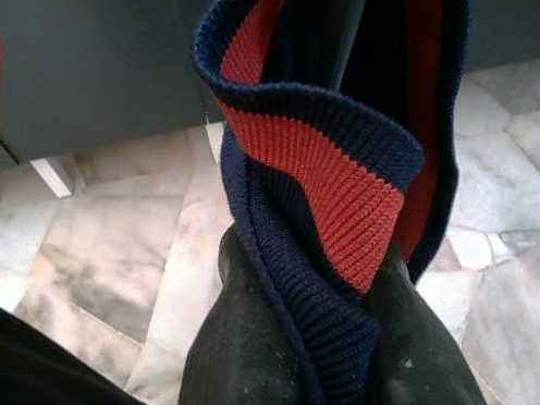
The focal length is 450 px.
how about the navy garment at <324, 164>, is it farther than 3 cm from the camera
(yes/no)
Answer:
Yes.
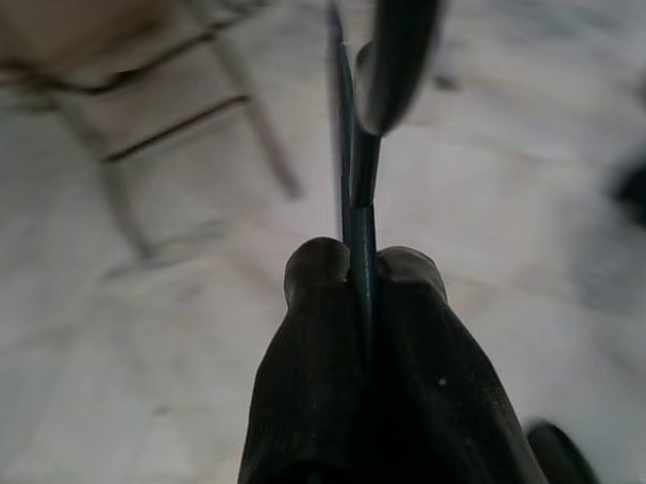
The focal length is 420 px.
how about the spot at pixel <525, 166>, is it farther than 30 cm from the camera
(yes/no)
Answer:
Yes.
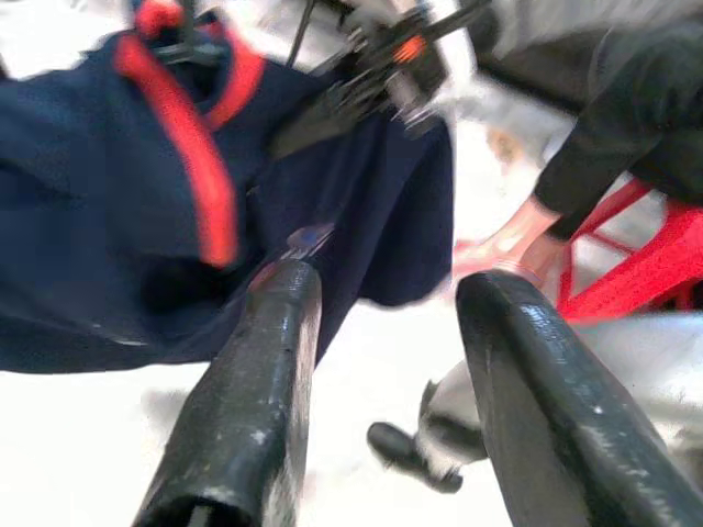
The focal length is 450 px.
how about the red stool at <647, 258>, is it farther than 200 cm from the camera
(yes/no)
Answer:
No.
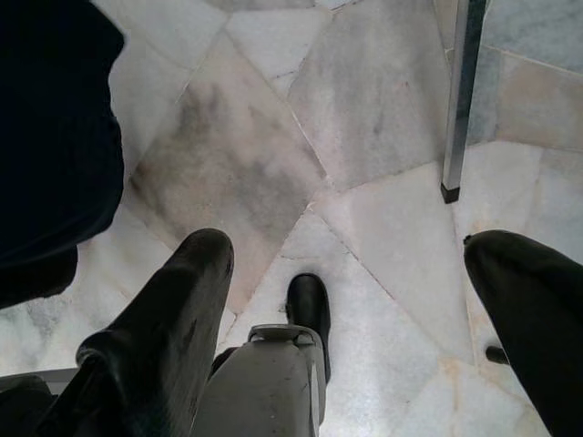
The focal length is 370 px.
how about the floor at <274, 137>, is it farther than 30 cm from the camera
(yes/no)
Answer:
Yes.
